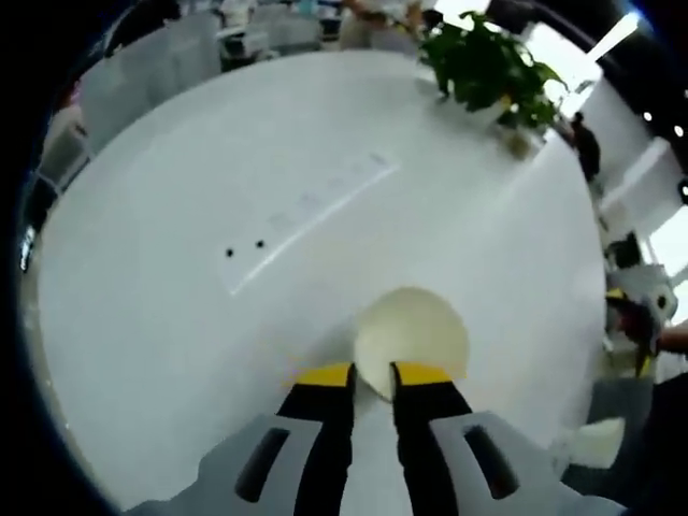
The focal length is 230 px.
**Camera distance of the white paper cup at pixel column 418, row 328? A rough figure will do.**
12 cm

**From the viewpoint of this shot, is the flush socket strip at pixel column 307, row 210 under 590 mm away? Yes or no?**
yes

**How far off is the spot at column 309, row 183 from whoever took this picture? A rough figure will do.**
26 cm

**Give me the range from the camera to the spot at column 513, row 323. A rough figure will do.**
24 cm

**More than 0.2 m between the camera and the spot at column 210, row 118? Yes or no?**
yes

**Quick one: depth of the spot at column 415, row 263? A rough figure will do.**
24 cm

